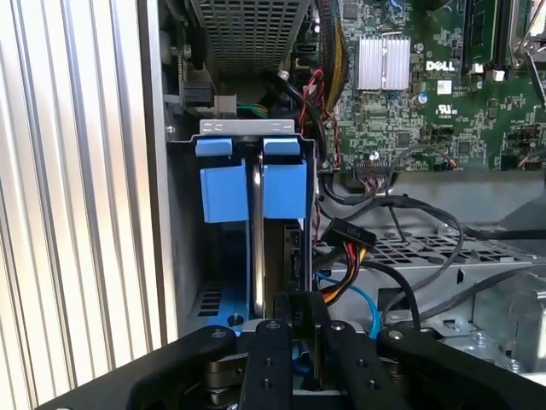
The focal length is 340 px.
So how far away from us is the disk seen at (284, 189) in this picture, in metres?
0.163 metres

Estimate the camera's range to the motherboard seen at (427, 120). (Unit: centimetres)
30.2 centimetres

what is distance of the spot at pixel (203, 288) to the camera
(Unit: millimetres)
255 millimetres

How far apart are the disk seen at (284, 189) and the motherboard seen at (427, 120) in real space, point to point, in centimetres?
20.5 centimetres

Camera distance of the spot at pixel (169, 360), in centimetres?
9.5 centimetres

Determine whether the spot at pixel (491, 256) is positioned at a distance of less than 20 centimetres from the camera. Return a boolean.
false

